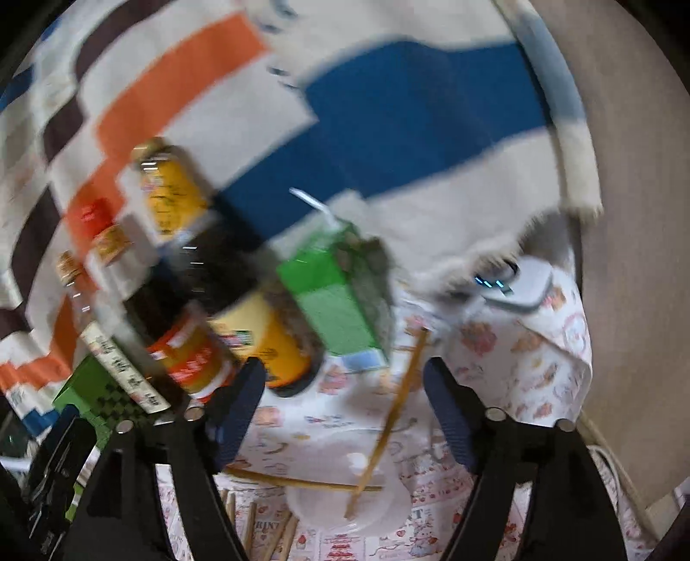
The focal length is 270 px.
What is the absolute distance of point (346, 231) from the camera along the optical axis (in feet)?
0.640

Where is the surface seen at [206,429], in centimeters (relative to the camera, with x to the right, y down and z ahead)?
(-4.3, 4.3, 6.6)

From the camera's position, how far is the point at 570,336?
0.158 meters

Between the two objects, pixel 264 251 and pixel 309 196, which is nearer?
pixel 309 196

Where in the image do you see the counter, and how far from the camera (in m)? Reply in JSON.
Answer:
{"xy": [517, 366], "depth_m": 0.194}

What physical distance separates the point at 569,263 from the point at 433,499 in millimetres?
260

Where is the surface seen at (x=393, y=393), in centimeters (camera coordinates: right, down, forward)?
(3.9, 8.2, 19.9)

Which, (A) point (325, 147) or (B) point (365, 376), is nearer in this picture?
(A) point (325, 147)

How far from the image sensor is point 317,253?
163mm

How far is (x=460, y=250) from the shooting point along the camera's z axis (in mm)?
112

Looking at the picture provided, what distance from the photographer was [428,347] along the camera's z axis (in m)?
0.198

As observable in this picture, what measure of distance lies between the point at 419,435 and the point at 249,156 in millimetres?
293

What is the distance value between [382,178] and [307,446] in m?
0.245

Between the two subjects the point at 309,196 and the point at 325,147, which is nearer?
the point at 325,147

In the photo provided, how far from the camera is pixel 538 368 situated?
0.678ft

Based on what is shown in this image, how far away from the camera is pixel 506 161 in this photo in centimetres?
11.0

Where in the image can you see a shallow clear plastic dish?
(388, 504)

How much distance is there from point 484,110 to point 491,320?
15.0 centimetres

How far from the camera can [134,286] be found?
7.54 inches
